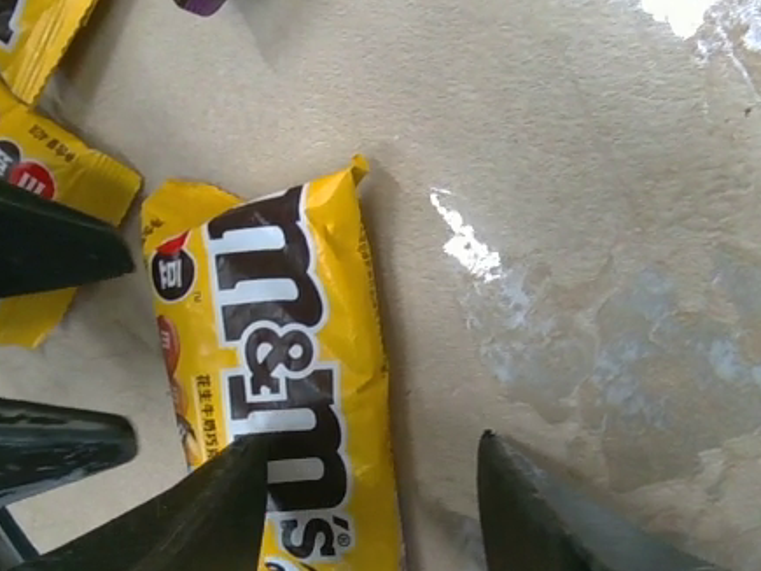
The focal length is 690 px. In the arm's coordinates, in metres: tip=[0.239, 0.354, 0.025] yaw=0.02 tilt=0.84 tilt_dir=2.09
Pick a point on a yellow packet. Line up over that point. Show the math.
Yellow packet: at (263, 282)
Spot straight below the gripper: (369, 451)
Error right in the picture ≈ -0.022 m
Error up in the picture ≈ 0.035 m
Picture right, in the arm's axes = (cos(yaw), sin(yaw)) = (cos(0.02), sin(0.02)) = (1.000, 0.020)
Picture up, in the arm's axes = (-sin(yaw), cos(yaw)) = (-0.020, 1.000)
Move = error right × picture right + error up × picture up = -0.022 × (1.000, 0.020) + 0.035 × (-0.020, 1.000) = (-0.023, 0.035) m
Goal = tip + move = (0.239, 0.354) + (-0.023, 0.035) = (0.216, 0.389) m
Distance to move = √((-0.023)² + 0.035²) = 0.042 m
Lined up before moving (within 0.02 m)? 0.042 ≥ 0.02, so no
